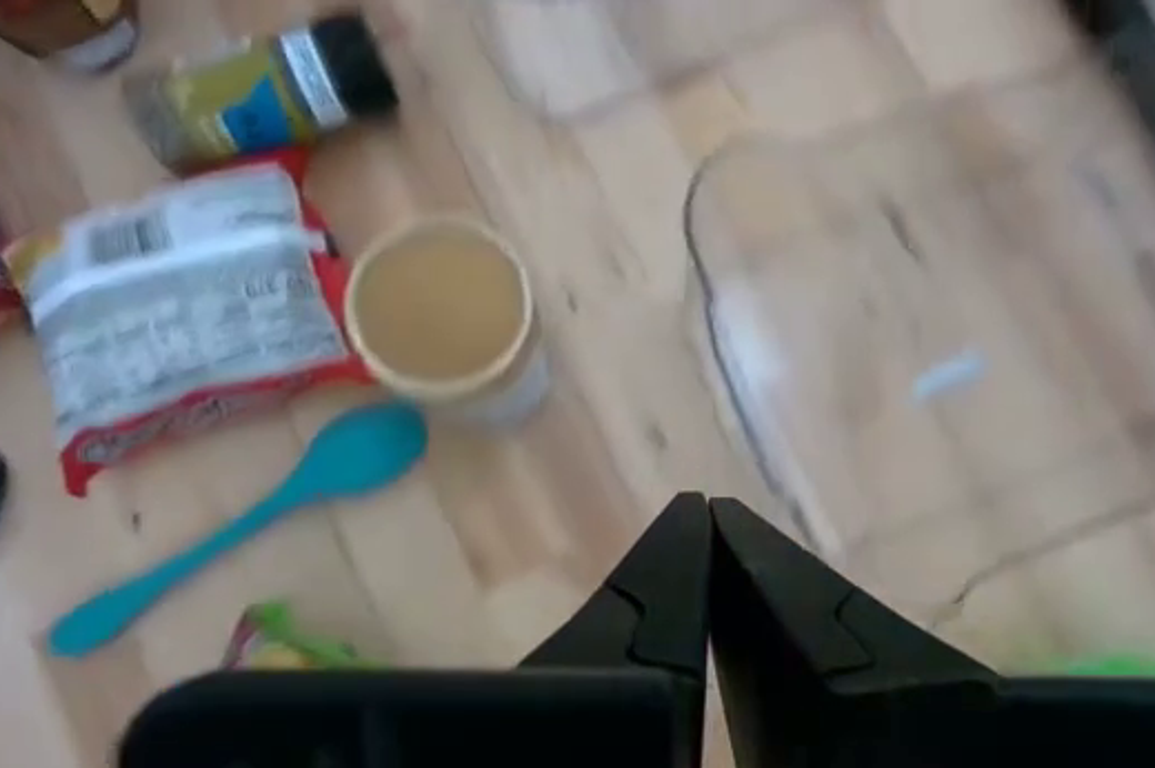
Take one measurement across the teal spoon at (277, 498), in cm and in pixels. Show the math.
Physical size ≈ 17.3 cm
Edge pixels: (51, 626), (420, 418)
Size in pixels = sqrt((420 - 51)^2 + (626 - 418)^2) = 424 px
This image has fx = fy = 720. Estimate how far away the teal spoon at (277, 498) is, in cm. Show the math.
Depth = focal length * physical size / size in pixels = 720 * 17.3 / 424 = 29.4 cm
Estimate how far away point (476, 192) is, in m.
0.348
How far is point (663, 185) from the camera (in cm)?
35.5
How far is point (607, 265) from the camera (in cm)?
34.7
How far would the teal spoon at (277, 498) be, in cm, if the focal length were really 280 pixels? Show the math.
Depth = focal length * physical size / size in pixels = 280 * 17.3 / 424 = 11.4 cm
